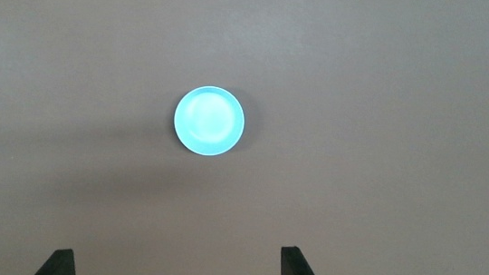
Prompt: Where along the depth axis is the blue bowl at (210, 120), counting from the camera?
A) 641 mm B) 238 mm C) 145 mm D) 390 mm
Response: A

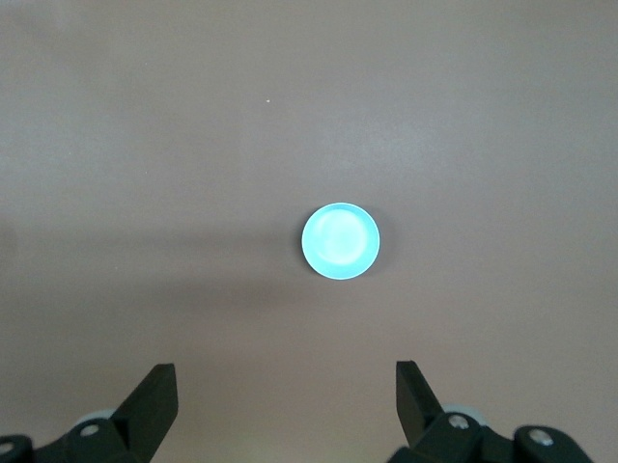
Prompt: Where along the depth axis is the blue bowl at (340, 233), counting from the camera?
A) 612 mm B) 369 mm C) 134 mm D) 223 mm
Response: A

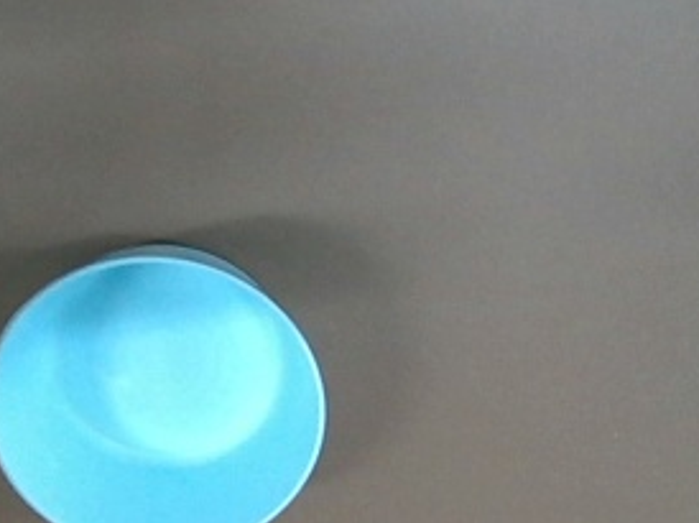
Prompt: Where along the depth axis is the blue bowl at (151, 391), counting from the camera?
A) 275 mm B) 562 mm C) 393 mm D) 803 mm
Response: C

